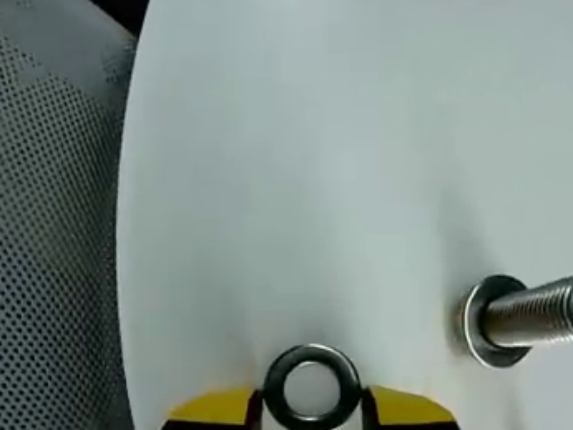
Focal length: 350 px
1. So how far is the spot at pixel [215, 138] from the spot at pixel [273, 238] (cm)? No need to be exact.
6 centimetres
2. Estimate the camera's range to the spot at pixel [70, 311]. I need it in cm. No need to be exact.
14 centimetres
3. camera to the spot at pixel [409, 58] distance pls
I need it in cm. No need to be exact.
18 centimetres
